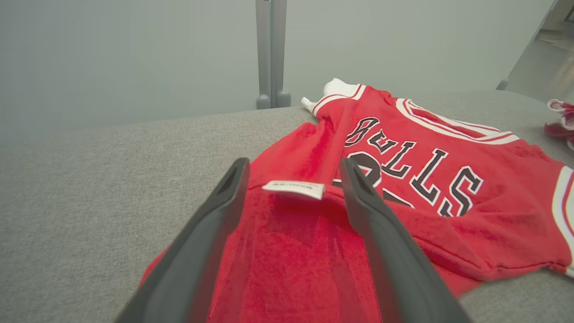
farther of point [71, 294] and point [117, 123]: point [117, 123]
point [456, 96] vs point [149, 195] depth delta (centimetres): 21.5
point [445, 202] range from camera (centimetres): 19.2
